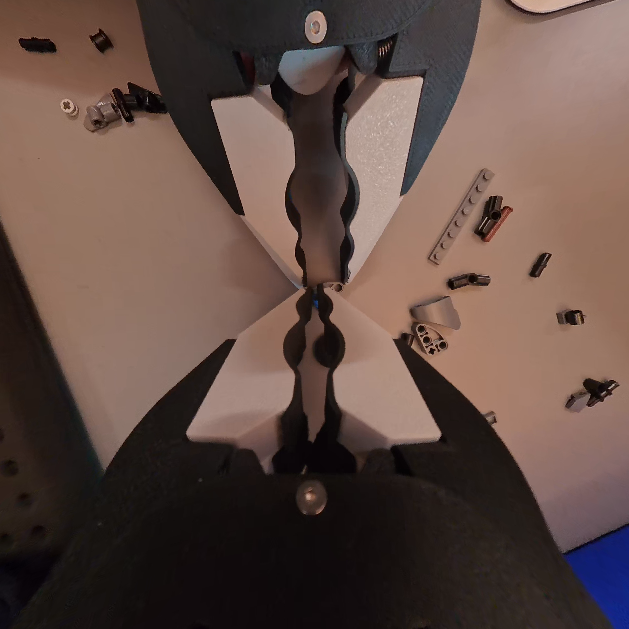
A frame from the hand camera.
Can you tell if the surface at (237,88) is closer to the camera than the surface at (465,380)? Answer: Yes.
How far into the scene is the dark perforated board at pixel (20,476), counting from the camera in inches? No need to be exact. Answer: Around 6 inches.
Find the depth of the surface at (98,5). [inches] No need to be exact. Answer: Around 6 inches.
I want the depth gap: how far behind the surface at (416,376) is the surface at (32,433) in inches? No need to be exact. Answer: Around 3 inches.
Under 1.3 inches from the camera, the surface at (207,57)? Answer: No.
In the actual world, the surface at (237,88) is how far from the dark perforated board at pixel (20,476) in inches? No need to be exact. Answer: Around 9 inches.
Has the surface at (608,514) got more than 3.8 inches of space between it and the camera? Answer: Yes.
